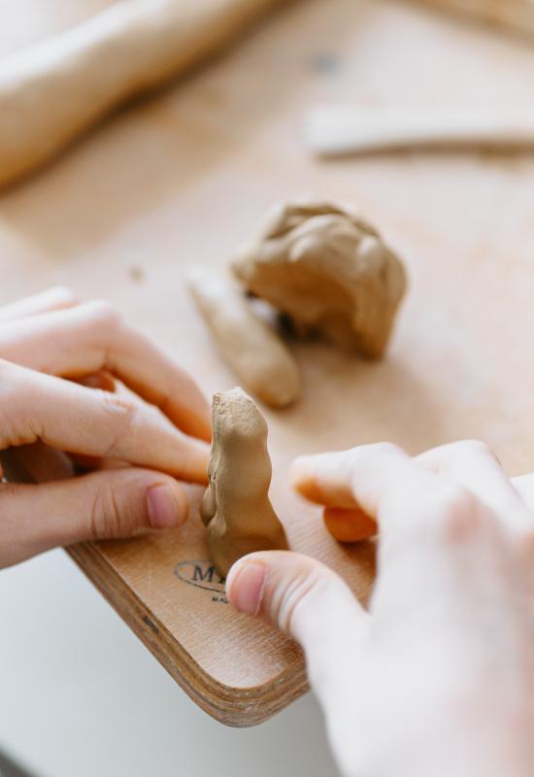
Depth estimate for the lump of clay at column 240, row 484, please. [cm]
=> 36.9 cm.
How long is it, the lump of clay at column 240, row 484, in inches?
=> 2.1 in.
